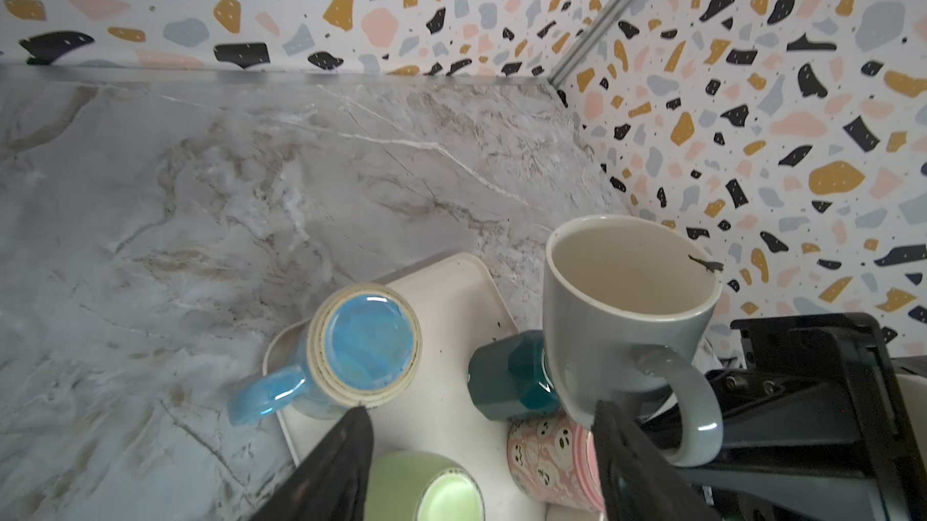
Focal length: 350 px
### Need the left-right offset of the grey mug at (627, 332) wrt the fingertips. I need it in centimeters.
Just about 6.2 cm to the right.

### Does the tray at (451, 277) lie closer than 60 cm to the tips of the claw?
yes

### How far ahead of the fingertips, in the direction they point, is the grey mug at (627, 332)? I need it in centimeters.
Around 5.1 cm to go.

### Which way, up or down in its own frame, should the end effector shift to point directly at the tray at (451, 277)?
You'd move down.

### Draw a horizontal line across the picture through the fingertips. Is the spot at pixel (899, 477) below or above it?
In the picture, the spot at pixel (899, 477) is below the fingertips.

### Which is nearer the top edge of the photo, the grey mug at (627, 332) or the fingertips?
The grey mug at (627, 332) is nearer the top of the photo than the fingertips.

